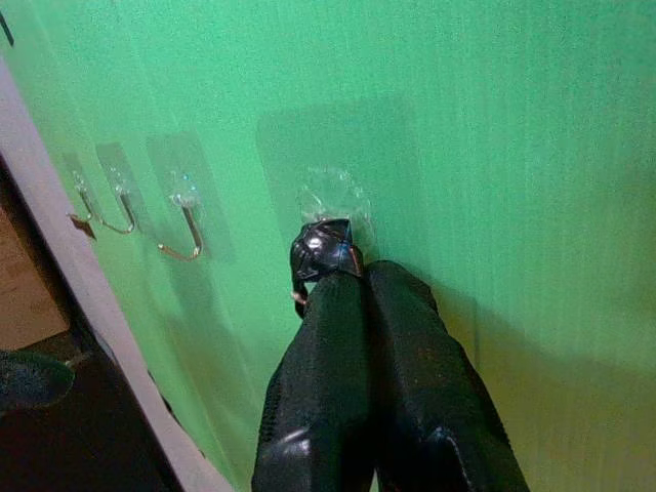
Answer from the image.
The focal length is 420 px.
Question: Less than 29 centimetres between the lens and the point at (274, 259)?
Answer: Yes

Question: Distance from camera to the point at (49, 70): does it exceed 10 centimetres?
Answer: Yes

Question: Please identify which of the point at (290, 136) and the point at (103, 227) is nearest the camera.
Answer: The point at (290, 136)

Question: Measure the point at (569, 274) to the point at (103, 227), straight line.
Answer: 33.6 centimetres

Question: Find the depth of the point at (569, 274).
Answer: 7.0 centimetres

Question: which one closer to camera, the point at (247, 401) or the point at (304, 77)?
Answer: The point at (304, 77)

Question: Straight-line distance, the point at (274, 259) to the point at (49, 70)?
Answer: 22.1 centimetres

